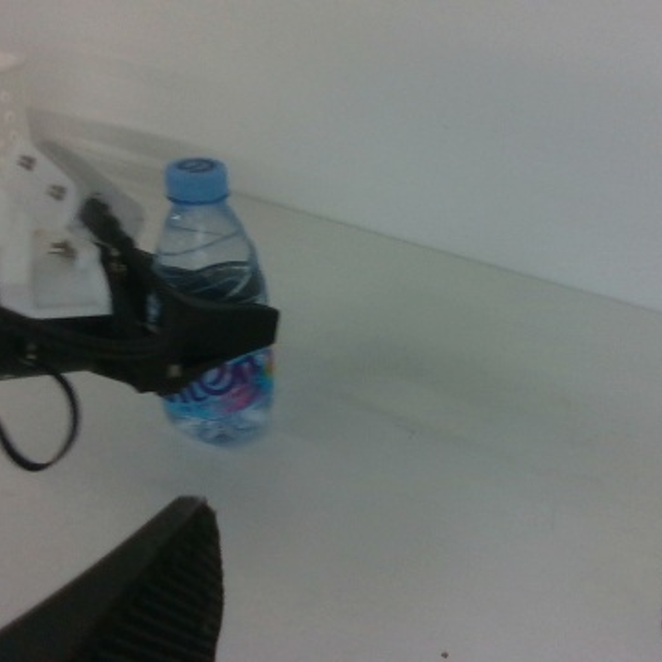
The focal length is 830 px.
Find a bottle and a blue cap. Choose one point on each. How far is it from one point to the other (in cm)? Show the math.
Bottle: pixel (205, 258), depth ≈ 42.6 cm
Blue cap: pixel (195, 175), depth ≈ 42.1 cm
Gap across the image ≈ 4.2 cm
Depth gap = 42.6 - 42.1 = 0.5 cm
Distance = √(gap across the image² + depth gap²) = √(4.2² + 0.5²) = 4.2 cm
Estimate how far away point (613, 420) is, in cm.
53.1
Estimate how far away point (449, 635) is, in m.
0.40
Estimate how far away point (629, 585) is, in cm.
42.9
